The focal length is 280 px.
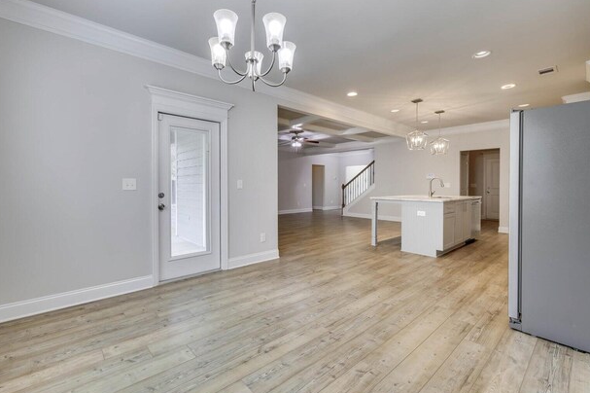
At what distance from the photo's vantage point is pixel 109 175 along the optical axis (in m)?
2.84

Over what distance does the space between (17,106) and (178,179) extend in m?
1.52

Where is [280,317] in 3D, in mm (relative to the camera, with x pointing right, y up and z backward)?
(-131, -1062, -2484)

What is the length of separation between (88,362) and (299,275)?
2.27m

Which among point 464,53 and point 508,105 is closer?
point 464,53

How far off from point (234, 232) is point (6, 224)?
2259mm

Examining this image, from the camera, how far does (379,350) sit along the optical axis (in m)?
2.00

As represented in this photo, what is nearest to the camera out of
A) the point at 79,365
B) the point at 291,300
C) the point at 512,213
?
the point at 79,365

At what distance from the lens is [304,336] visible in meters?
2.19

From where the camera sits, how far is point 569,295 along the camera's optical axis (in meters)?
2.07

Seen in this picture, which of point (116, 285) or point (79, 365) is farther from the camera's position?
point (116, 285)

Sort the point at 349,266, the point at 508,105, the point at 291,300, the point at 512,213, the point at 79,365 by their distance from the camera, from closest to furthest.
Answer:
the point at 79,365 → the point at 512,213 → the point at 291,300 → the point at 349,266 → the point at 508,105

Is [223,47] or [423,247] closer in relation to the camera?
[223,47]

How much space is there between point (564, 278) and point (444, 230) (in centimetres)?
248

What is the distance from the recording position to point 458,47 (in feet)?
10.5

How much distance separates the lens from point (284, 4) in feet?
7.93

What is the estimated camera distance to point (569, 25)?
2766 millimetres

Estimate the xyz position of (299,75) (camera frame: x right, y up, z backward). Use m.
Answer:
(0.06, 1.71, -3.97)

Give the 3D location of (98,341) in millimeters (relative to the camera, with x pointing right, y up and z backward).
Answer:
(-1463, -1081, -2074)

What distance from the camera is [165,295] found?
2.94 metres

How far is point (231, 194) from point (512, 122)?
10.2ft

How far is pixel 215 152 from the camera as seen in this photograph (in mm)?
3671

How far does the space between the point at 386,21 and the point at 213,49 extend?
171 centimetres
